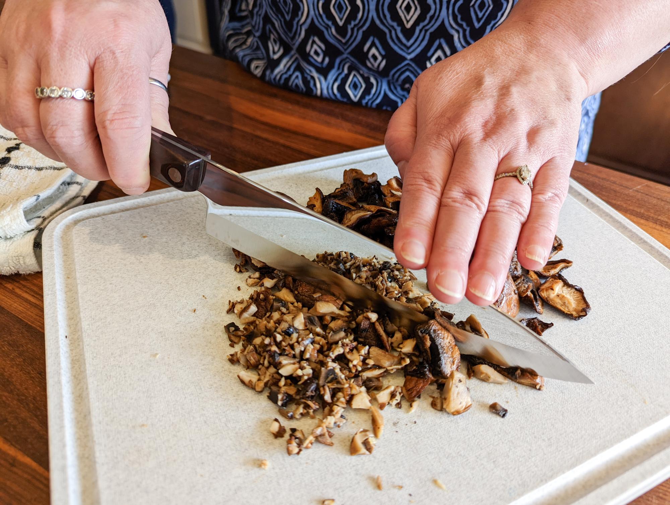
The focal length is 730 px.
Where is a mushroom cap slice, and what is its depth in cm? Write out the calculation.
Pixel: (439, 347)
Endpoints: (428, 321), (451, 372)
Apparent size = sqrt((451 - 428)^2 + (372 - 321)^2) = 56 px
True size: about 2.7 cm
Depth = focal length * true size / apparent size = 730 * 2.7 / 56 = 35.2 cm
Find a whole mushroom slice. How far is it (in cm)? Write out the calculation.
Pixel: (510, 372)
Endpoints: (462, 356), (543, 383)
Apparent size = sqrt((543 - 462)^2 + (383 - 356)^2) = 85 px
True size: about 4.3 cm
Depth = focal length * true size / apparent size = 730 * 4.3 / 85 = 36.9 cm
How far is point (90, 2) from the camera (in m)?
0.364
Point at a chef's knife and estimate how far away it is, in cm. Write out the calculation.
Pixel: (256, 245)
Endpoints: (149, 155), (591, 383)
Apparent size = sqrt((591 - 149)^2 + (383 - 155)^2) = 497 px
True size: about 25.9 cm
Depth = focal length * true size / apparent size = 730 * 25.9 / 497 = 38.0 cm
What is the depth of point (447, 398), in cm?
35.1
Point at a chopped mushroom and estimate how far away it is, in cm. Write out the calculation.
Pixel: (564, 296)
Endpoints: (544, 281), (588, 312)
Apparent size = sqrt((588 - 544)^2 + (312 - 281)^2) = 54 px
True size: about 3.0 cm
Depth = focal length * true size / apparent size = 730 * 3.0 / 54 = 40.6 cm
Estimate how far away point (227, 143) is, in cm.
53.3
